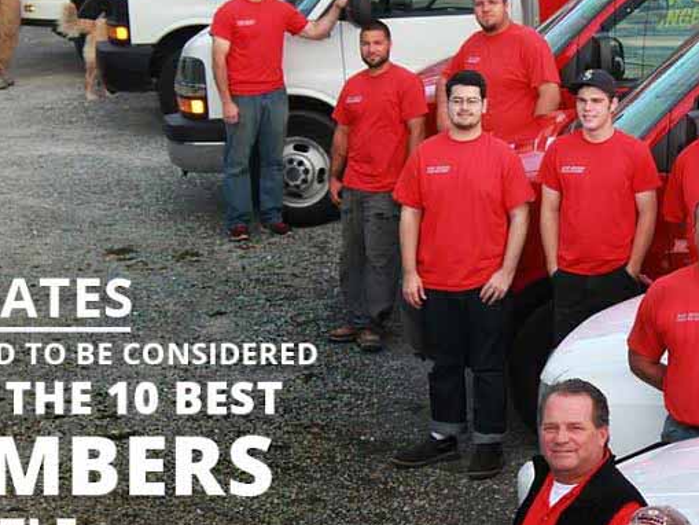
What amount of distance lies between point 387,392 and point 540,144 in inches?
55.8

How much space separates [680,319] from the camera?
22.4ft

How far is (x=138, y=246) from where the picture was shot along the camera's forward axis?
12847mm

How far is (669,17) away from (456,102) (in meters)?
2.35

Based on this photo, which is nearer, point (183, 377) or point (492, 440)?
point (492, 440)

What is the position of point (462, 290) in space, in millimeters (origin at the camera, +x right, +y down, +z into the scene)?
(478, 120, 8598)

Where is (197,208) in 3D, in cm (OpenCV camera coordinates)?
(-104, -37, 1394)

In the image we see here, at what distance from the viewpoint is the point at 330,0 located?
42.3 ft

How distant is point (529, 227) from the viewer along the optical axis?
29.5ft

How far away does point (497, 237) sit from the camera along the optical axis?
858 cm

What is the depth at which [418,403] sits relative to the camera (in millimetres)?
9726

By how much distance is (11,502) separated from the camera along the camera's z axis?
28.1 ft

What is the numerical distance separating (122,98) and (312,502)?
10738 millimetres

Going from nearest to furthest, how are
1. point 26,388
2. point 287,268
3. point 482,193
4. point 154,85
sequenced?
1. point 482,193
2. point 26,388
3. point 287,268
4. point 154,85

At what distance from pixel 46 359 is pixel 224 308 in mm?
1227

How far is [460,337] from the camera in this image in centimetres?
868

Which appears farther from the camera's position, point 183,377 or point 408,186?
point 183,377

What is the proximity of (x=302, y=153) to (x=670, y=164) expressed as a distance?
4.77 m

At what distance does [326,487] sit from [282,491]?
0.61 feet

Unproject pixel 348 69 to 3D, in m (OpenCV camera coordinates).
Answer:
(-0.01, -1.24, 13.00)

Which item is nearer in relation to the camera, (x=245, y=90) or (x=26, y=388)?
(x=26, y=388)

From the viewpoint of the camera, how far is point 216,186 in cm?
1461

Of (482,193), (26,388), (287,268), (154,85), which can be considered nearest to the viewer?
(482,193)
